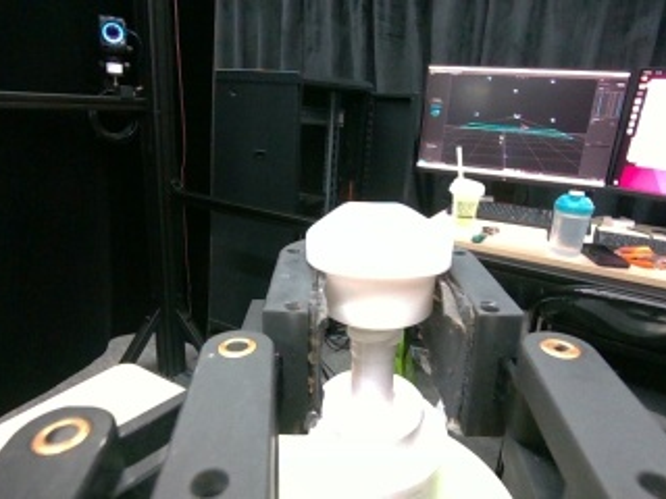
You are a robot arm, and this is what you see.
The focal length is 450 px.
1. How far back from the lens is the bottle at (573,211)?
1087 mm
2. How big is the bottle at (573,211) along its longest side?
157 mm
